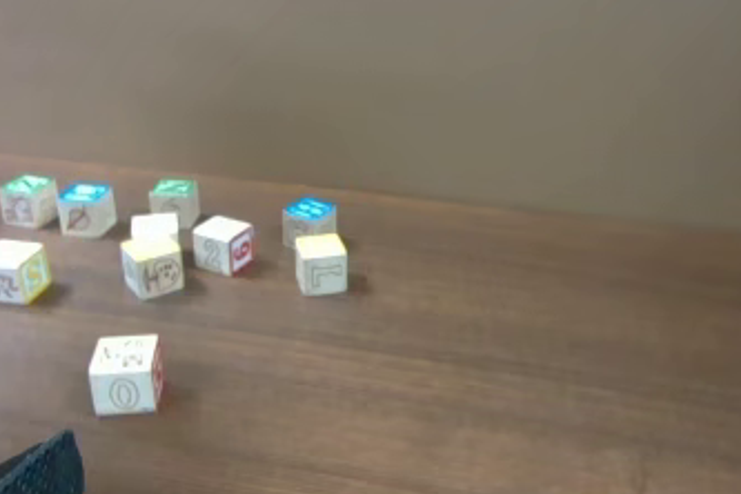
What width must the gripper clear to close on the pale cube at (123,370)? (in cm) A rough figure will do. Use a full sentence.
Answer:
The width across the pale cube at (123,370) works out to 3 cm.
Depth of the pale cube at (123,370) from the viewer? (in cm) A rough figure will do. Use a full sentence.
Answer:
The pale cube at (123,370) sits 36 cm from the camera.
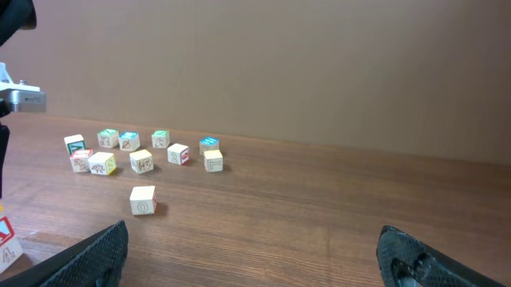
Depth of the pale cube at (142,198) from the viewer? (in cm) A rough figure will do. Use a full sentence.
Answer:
The pale cube at (142,198) sits 36 cm from the camera.
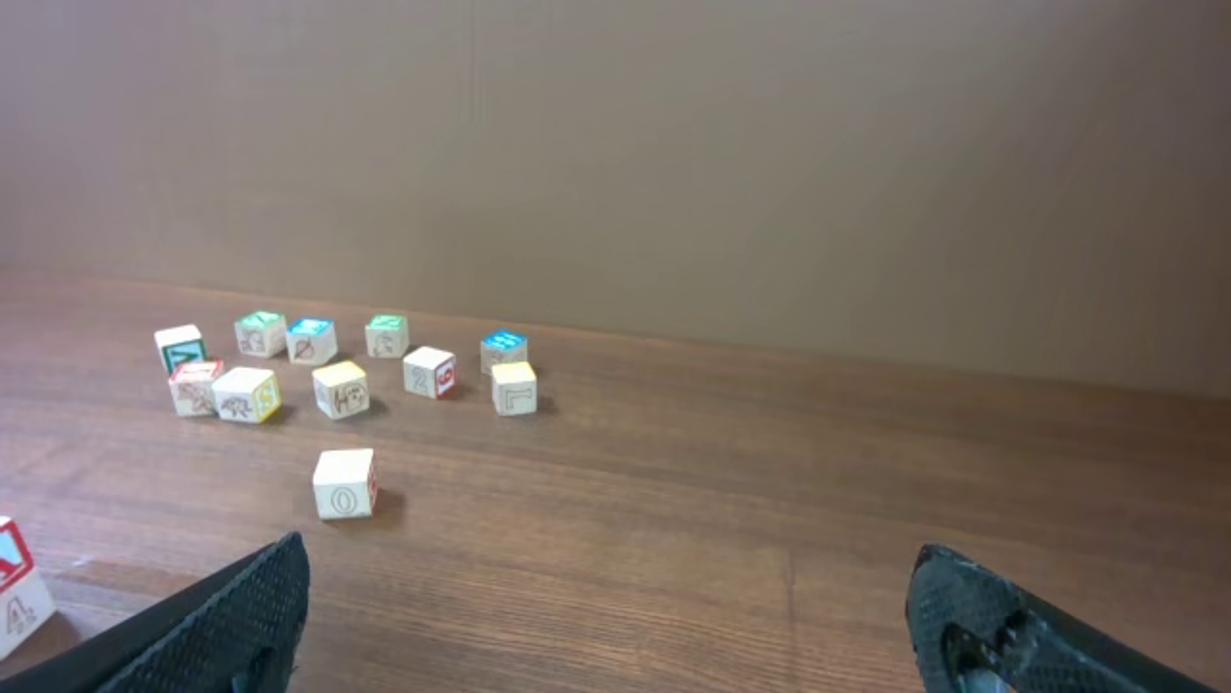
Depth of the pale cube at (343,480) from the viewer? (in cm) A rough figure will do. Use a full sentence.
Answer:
The pale cube at (343,480) sits 36 cm from the camera.
